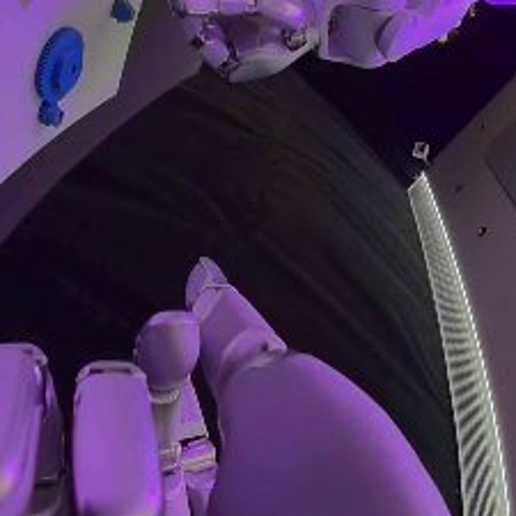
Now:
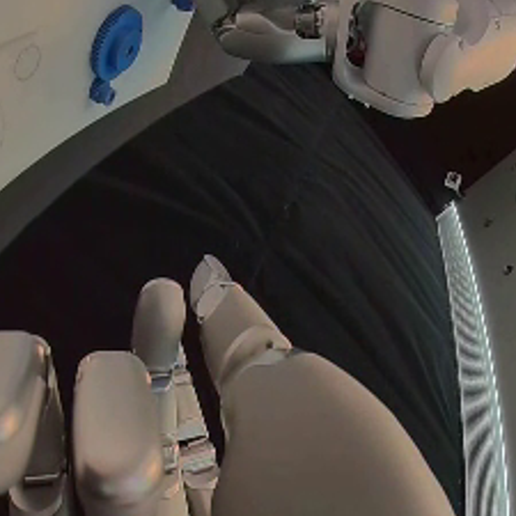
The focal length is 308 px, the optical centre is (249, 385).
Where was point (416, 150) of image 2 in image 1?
[382, 125]
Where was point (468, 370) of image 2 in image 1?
[451, 336]
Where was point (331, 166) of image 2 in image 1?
[297, 152]
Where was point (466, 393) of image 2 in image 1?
[451, 359]
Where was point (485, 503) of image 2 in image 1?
[478, 464]
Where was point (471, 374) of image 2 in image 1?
[454, 340]
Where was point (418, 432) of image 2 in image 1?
[405, 403]
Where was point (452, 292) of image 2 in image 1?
[429, 261]
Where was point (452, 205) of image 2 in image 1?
[422, 175]
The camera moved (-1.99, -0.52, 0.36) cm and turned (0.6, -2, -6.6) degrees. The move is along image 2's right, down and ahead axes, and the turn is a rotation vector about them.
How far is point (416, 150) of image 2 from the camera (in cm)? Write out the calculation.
Match in image 1: (382, 125)
Lens distortion: too large to triangulate
Depth ≈ 231.5 cm
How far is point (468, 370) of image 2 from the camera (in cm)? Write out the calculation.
Match in image 1: (451, 336)
Lens distortion: too large to triangulate
Depth ≈ 150.5 cm
